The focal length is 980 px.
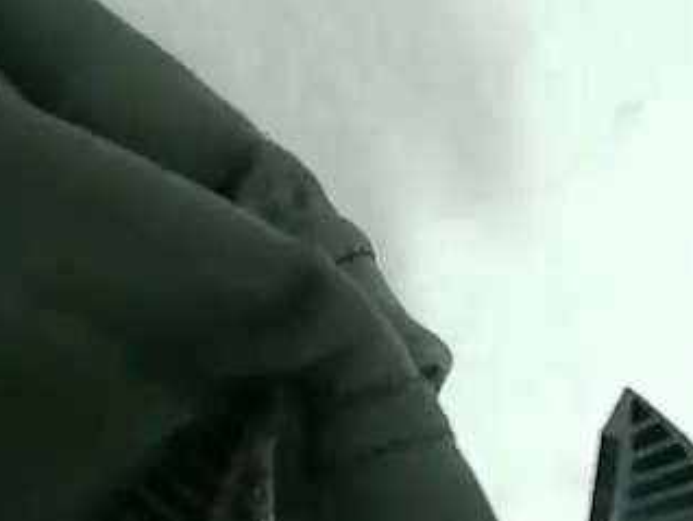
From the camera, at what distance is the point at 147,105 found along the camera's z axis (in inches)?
5.37

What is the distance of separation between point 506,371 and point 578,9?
5.6 cm

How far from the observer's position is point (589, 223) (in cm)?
14.9

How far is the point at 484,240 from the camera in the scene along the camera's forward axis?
0.150 m

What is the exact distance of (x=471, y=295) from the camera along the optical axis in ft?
0.499

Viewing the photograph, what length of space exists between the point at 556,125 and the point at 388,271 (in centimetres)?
3.3

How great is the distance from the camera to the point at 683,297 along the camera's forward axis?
0.499 ft

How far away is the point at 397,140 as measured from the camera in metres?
0.146

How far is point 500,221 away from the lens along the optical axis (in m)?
0.149

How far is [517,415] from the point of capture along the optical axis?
0.158 m

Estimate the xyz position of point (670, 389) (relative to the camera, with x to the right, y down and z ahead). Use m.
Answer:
(0.052, 0.021, 0.156)

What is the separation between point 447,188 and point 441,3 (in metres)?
0.027

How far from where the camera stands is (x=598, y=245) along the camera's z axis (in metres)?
0.150

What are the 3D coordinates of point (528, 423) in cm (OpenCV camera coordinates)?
(2.9, 2.6, 15.8)

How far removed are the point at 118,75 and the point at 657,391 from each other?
0.095 metres

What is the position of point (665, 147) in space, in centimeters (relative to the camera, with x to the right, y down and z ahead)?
(4.7, -1.7, 14.6)

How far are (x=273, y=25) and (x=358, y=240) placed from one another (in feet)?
0.110

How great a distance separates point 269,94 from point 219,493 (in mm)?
62
